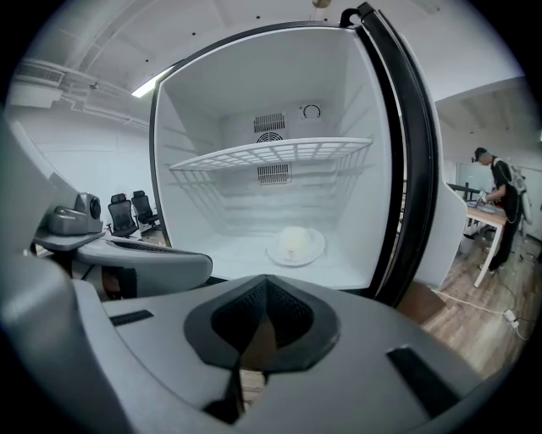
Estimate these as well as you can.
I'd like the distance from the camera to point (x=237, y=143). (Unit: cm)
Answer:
35.5
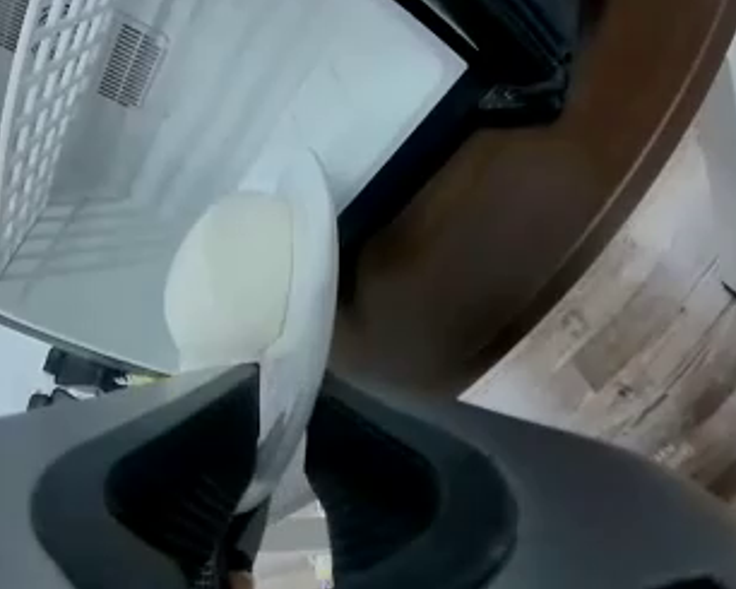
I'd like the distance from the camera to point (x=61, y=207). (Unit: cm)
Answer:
32.6
